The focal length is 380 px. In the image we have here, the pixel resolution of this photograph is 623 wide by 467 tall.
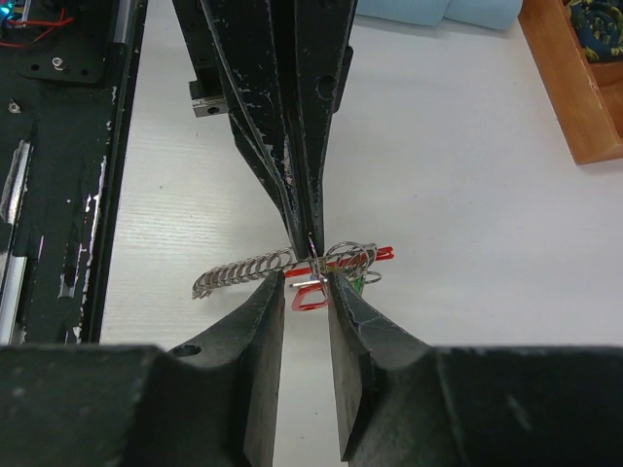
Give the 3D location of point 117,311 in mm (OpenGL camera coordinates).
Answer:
(-154, -61, -300)

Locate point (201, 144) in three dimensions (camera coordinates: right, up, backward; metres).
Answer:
(-0.099, 0.082, -0.343)

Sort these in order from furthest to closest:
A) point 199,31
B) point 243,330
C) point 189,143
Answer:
point 189,143 → point 199,31 → point 243,330

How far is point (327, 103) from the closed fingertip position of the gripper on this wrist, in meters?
0.068

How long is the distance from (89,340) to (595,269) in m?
0.466

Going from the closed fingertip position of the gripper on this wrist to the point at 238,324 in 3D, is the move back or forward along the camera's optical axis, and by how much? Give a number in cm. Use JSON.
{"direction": "back", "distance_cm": 5.8}

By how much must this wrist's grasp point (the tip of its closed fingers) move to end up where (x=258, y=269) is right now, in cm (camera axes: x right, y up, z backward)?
(-2.9, -0.3, -7.0)

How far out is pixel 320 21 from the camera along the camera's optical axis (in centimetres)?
12.6

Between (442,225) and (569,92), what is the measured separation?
0.665 ft

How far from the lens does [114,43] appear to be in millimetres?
350

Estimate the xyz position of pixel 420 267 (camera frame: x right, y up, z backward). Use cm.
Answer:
(9.9, -2.9, -34.7)

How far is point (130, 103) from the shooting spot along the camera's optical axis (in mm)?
342

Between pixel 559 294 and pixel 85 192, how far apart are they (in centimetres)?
44.1

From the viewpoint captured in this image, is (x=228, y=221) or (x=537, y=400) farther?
(x=228, y=221)

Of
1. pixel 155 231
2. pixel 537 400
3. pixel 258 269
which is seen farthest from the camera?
pixel 155 231

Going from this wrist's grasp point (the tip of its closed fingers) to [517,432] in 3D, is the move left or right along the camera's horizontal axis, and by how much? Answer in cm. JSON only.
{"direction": "right", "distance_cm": 1.9}

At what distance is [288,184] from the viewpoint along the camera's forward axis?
0.161 m

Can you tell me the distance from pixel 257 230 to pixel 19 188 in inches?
7.65

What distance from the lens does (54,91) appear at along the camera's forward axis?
1.083ft

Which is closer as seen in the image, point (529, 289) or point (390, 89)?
point (529, 289)

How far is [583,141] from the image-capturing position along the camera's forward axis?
388 mm

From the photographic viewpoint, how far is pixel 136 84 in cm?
34.7

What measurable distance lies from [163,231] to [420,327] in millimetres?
237

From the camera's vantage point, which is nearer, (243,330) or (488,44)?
(243,330)

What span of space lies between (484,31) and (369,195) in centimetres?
24.7

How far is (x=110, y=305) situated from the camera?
0.301 m

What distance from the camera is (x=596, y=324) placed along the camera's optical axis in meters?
0.361
